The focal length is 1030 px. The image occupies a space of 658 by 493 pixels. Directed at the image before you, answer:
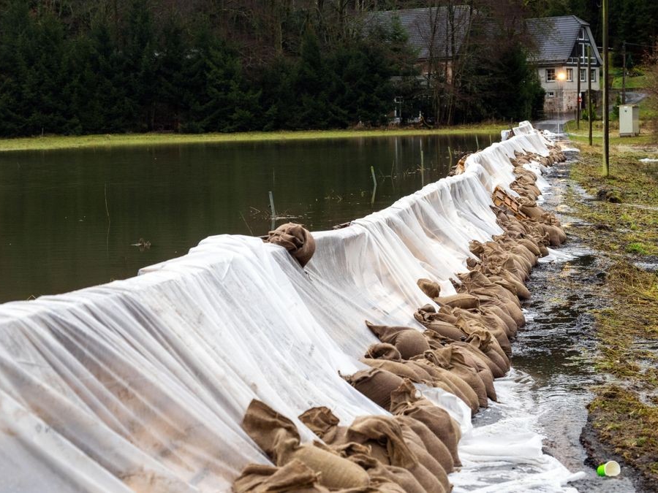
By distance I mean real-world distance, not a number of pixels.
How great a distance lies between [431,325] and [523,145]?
70.6ft

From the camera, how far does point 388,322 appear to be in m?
7.93

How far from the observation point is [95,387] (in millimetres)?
4177

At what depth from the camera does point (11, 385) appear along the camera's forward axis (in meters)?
3.81

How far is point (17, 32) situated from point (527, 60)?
3233cm

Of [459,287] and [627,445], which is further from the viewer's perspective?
[459,287]

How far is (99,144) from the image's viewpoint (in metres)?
48.5

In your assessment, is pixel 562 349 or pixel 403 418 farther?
pixel 562 349

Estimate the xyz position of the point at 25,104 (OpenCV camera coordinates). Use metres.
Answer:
(-15.49, -7.23, 52.74)

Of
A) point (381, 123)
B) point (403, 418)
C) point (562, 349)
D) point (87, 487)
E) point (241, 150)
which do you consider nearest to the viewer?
point (87, 487)

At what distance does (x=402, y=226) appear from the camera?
10002 millimetres

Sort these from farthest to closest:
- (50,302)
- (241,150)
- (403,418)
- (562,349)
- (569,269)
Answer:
(241,150) > (569,269) > (562,349) > (403,418) > (50,302)

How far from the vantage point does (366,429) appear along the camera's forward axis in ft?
16.3

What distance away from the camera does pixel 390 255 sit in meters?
9.05

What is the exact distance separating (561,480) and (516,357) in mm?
2942

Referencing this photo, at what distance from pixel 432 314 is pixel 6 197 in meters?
17.7

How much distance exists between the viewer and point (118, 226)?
724 inches

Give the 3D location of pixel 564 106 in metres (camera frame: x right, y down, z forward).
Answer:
(16.52, -9.86, 72.35)

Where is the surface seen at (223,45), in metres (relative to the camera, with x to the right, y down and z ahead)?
(-5.64, -10.73, 55.12)

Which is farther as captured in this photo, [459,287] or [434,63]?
[434,63]

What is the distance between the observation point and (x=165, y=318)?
16.1ft

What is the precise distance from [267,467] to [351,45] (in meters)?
52.2

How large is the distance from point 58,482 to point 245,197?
1893 cm
